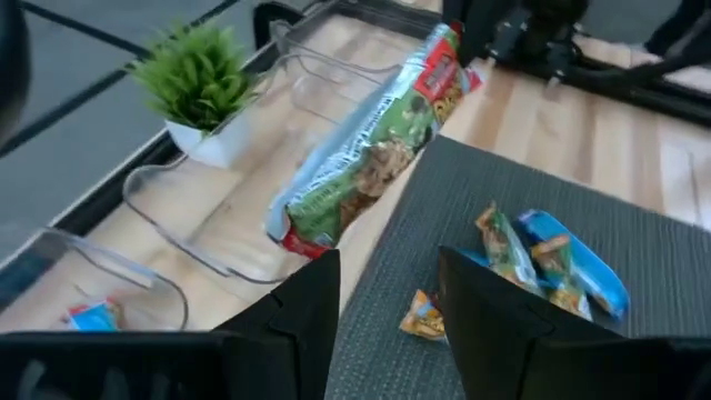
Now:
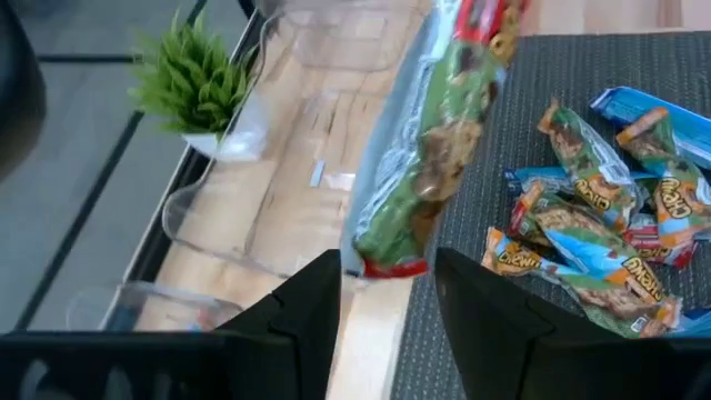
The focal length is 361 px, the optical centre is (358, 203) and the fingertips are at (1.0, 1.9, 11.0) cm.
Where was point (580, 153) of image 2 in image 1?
[504, 251]
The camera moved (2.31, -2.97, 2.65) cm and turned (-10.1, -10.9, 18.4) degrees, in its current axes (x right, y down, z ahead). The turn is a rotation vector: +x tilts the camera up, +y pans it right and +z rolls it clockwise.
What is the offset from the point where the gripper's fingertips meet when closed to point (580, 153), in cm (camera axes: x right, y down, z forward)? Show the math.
Same point in image 1: (504, 251)
Lens distortion: small
Corrected for the turn = (504, 251) rotated by (10.1, 10.9, -18.4) degrees = (590, 124)
Disparity in y = 124 - 153 = -29 px
Pixels from centre = 124 - 203 = -79 px
Depth = (focal length × move down - pixels from centre × move ahead) / disparity = (361 × (-2.97) - (-79) × 2.65) / (-29) = (-1072.17 - (-209.35)) / (-29) = -862.82 / (-29) = 29.8 cm
Right of the camera ≈ 18.6 cm
Down from the camera ≈ -4.2 cm
From the fingertips = (right, down, depth) - fingertips = (18.6, -4.2, 29.8) - (1.0, 1.9, 11.0) = (17.6, -6.1, 18.8) cm
Between the fingers? no
